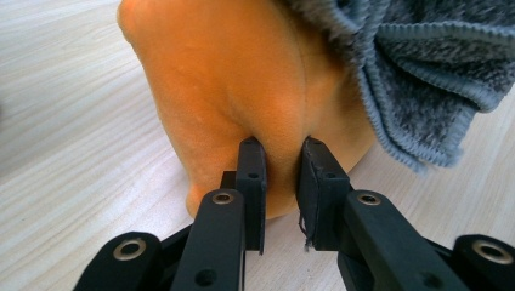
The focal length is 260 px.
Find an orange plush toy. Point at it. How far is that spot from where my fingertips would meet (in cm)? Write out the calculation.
Where the fingertips would meet: at (280, 163), depth ≈ 11.4 cm
Orange plush toy: at (249, 78), depth ≈ 10.2 cm
Ahead = object depth - fingertip depth = 10.2 - 11.4 = -1.2 cm
Right of the fingertips ≈ -1.3 cm
Down from the fingertips ≈ -3.3 cm
Total distance = sqrt(ahead^2 + right^2 + down^2) = sqrt((-1.2)^2 + (-1.3)^2 + (-3.3)^2) = 3.7 cm
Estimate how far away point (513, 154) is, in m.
0.20
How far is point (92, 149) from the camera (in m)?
0.17
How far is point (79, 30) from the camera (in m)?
0.25
